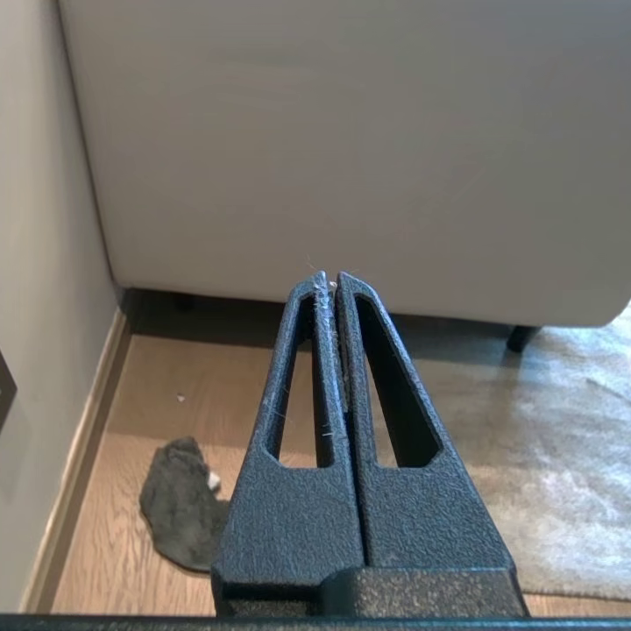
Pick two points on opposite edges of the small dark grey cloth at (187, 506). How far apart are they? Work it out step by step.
Physical size ≈ 9.8 cm
Opposite edges: (150, 526), (213, 494)
Apparent size = √((213 − 150)² + (526 − 494)²) = 71 px
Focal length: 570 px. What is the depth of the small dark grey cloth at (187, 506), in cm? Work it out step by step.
Distance from the camera = focal length × physical size ÷ apparent size = 570 × 9.8 ÷ 71 = 78.7 cm
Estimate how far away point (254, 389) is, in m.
1.005
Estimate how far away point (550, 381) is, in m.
1.069
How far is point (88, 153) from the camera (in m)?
0.746
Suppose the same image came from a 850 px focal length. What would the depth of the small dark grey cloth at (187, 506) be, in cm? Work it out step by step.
Distance from the camera = focal length × physical size ÷ apparent size = 850 × 9.8 ÷ 71 = 117.3 cm
